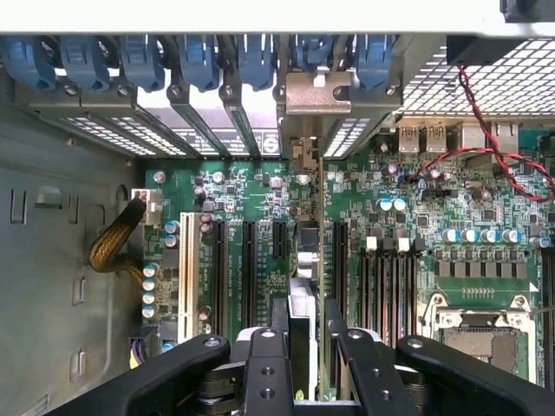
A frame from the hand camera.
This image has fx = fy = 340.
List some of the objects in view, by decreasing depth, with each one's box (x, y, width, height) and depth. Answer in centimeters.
- green motherboard: [144, 151, 406, 233], 23.1 cm
- black memory slot: [212, 220, 16, 117], 23.0 cm
- black memory slot: [359, 248, 16, 81], 22.9 cm
- black memory slot: [241, 221, 17, 107], 22.9 cm
- black memory slot: [404, 253, 14, 83], 22.9 cm
- black memory slot: [272, 221, 16, 38], 22.7 cm
- black memory slot: [332, 222, 17, 94], 22.7 cm
- silver capacitor: [460, 229, 18, 14], 22.5 cm
- silver capacitor: [501, 230, 18, 14], 22.5 cm
- silver capacitor: [441, 229, 16, 14], 22.5 cm
- white PCI slot: [178, 212, 21, 131], 22.4 cm
- blue plastic latch: [296, 35, 39, 37], 11.8 cm
- blue plastic latch: [178, 35, 41, 57], 11.7 cm
- blue plastic latch: [237, 35, 38, 56], 11.6 cm
- blue plastic latch: [0, 36, 56, 55], 11.5 cm
- blue plastic latch: [60, 36, 50, 56], 11.5 cm
- blue plastic latch: [120, 35, 45, 57], 11.5 cm
- blue plastic latch: [354, 35, 40, 55], 11.2 cm

